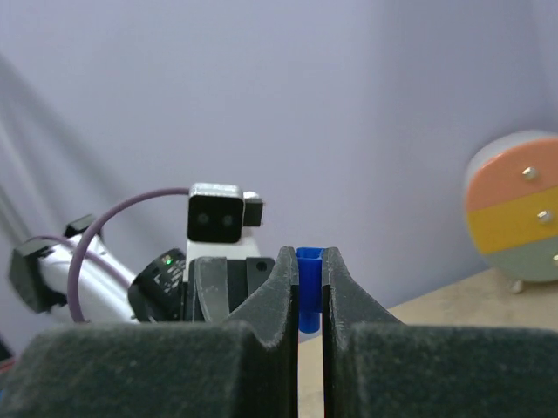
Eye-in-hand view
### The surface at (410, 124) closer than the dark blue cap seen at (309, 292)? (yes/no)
No

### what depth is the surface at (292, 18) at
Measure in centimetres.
70 centimetres or so.

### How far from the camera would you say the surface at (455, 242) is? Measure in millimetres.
Approximately 775 millimetres.

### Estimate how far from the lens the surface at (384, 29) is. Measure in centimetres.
Estimated at 69 centimetres.

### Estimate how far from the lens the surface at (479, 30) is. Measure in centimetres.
Its depth is about 67 centimetres.

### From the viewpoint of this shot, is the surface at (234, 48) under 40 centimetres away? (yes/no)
No

